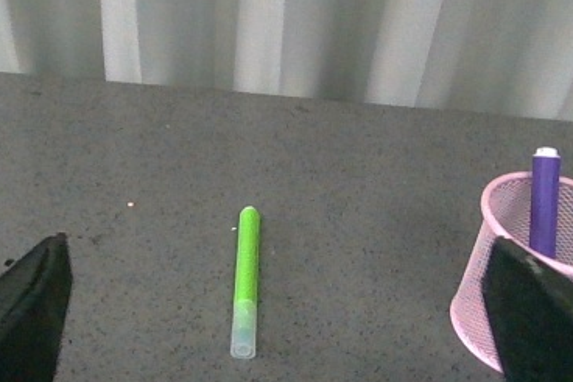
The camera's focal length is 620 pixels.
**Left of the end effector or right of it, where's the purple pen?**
right

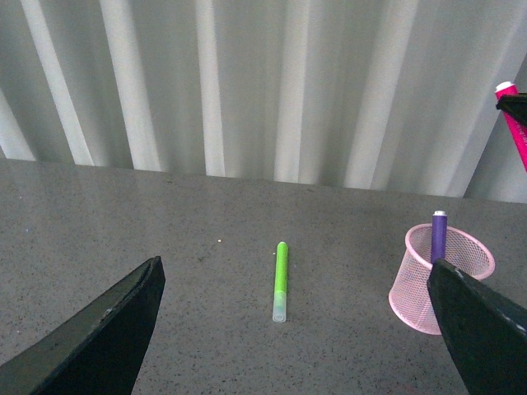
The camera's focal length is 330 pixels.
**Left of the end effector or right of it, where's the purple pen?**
right

